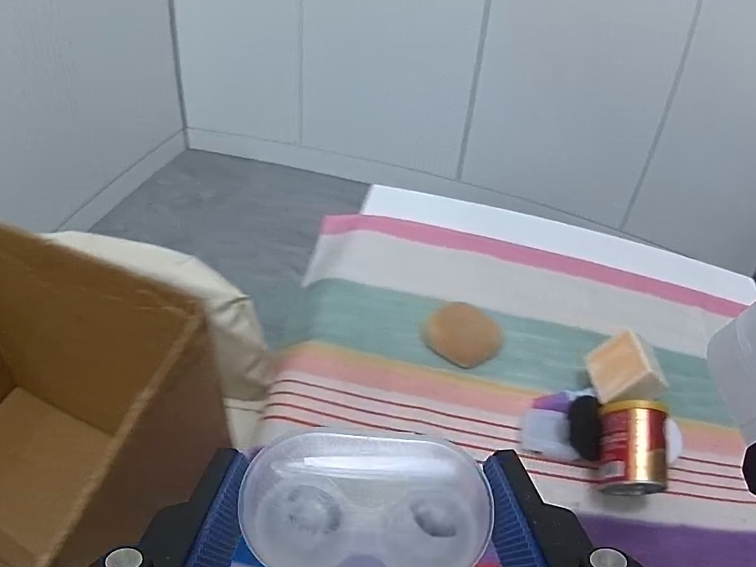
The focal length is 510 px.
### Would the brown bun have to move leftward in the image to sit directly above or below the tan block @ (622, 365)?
no

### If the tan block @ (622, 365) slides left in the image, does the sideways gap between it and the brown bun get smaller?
yes

